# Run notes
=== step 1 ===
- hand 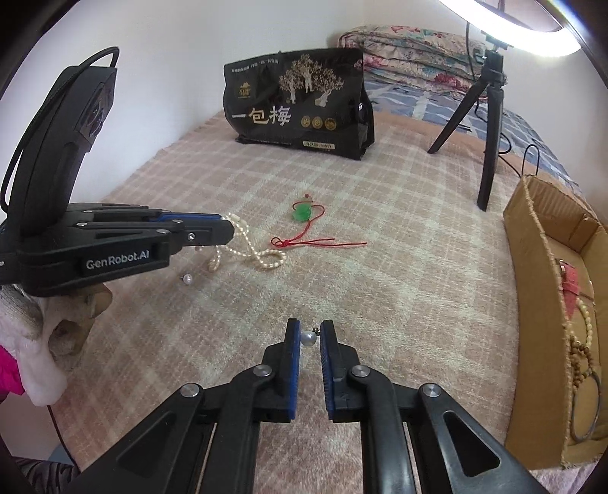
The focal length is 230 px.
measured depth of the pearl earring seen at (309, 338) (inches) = 4.9
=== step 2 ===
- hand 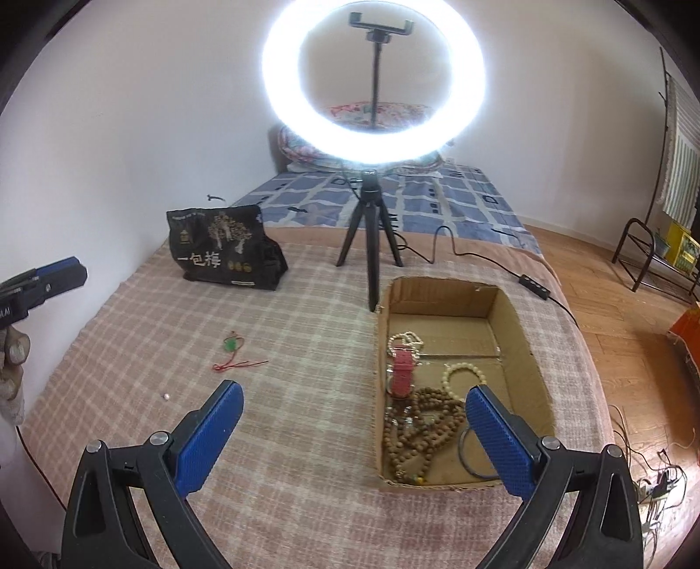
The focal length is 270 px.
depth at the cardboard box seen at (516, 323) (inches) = 11.4
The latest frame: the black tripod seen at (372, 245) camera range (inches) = 15.1
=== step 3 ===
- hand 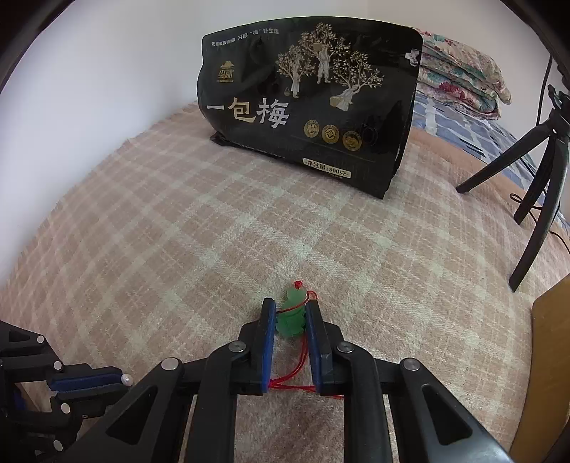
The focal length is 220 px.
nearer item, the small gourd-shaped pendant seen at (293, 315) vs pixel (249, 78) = small gourd-shaped pendant seen at (293, 315)
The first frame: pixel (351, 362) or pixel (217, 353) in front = pixel (351, 362)
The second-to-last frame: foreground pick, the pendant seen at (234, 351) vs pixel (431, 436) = pixel (431, 436)
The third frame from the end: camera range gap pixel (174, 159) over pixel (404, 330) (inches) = 8.5
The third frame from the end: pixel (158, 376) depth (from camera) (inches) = 5.4
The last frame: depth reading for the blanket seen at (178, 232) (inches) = 6.4
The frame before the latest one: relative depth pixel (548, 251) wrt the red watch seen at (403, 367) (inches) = 37.6
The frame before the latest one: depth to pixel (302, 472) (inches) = 9.0
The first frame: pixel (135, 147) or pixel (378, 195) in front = pixel (378, 195)
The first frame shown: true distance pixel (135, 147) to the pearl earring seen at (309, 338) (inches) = 20.4
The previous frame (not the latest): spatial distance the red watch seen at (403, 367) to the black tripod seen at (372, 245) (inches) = 7.7
